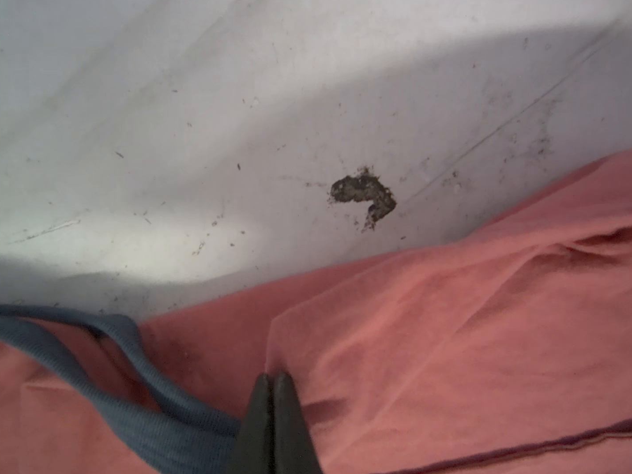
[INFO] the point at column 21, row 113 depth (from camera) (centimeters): 10
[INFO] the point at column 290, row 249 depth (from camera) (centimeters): 14
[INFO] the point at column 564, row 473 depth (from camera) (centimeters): 20
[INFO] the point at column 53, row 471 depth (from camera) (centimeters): 13
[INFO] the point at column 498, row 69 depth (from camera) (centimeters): 14
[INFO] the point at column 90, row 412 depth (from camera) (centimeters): 13
